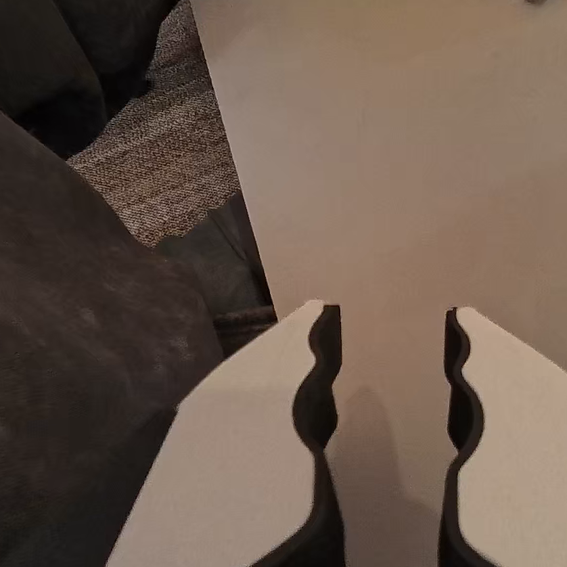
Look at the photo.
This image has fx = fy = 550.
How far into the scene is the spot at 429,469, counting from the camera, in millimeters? 232 mm, roughly.
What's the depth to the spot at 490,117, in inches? It's 11.7 in away.
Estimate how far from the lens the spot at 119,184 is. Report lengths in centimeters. 140.6 cm or so.
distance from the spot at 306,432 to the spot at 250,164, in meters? That's roughly 0.274 m.
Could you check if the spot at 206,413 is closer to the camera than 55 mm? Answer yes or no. No.
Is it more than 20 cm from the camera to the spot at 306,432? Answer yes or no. No.
